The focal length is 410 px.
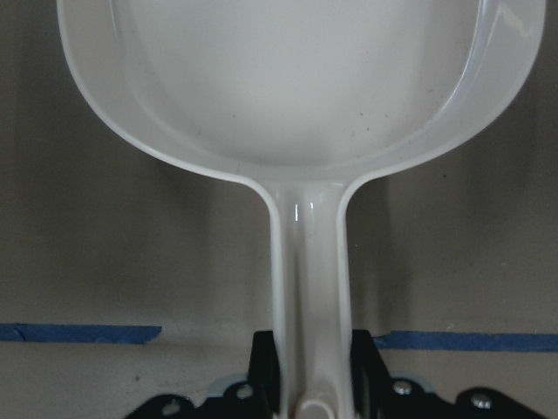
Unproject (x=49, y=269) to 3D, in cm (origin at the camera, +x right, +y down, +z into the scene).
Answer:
(-13.2, 3.4, 23.0)

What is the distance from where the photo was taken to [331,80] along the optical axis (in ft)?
0.73

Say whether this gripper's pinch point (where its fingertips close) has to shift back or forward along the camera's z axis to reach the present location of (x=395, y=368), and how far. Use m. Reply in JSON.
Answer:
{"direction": "forward", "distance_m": 0.062}

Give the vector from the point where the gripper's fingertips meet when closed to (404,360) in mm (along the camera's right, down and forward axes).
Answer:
(56, 25, 61)

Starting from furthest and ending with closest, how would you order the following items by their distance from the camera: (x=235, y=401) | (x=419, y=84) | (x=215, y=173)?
(x=419, y=84), (x=215, y=173), (x=235, y=401)

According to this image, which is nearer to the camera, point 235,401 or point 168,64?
point 235,401

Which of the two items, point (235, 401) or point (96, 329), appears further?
point (96, 329)

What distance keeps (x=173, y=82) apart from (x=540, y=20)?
0.586 ft

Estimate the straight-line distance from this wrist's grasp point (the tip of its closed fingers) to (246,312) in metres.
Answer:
0.07

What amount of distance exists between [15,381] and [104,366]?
0.05 m

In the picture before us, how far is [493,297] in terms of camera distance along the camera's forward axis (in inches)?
8.65

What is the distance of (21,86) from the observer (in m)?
0.23

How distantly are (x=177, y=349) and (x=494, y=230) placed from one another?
0.612ft

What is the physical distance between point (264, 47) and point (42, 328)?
0.20 metres

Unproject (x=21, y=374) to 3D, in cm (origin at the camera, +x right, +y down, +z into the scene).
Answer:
(-14.8, 9.5, 23.0)

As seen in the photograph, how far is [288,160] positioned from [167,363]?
0.432 ft

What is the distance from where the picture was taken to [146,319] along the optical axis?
0.23 meters

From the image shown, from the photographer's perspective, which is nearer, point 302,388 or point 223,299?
point 302,388

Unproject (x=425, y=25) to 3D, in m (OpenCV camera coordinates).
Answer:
(0.078, -0.098, 0.217)

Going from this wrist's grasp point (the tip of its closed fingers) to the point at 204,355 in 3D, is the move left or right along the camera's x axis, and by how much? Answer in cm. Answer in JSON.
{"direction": "left", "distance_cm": 5.4}

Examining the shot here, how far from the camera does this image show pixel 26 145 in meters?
0.23

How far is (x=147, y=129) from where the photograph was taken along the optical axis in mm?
197

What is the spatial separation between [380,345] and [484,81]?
145 millimetres

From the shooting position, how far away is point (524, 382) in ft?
0.72

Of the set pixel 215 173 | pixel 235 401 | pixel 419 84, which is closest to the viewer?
pixel 235 401

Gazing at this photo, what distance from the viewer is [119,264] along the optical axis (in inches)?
8.99

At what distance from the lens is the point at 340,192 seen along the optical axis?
0.17 meters
